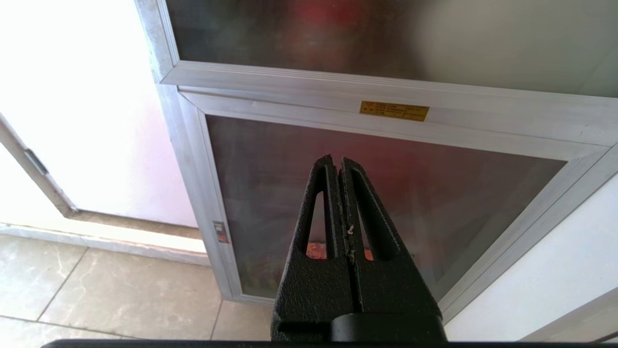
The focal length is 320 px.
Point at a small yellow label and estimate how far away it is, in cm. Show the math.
Pixel: (394, 111)
Edge pixels: (360, 108), (427, 114)
Span in the image = √((427 − 360)² + (114 − 108)²) = 67 px
True span ≈ 8.9 cm
Depth = focal length × true span / span in the image = 320 × 8.9 / 67 = 42.5 cm
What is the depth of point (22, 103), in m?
0.806
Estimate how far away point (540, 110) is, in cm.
39.4
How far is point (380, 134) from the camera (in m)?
0.451
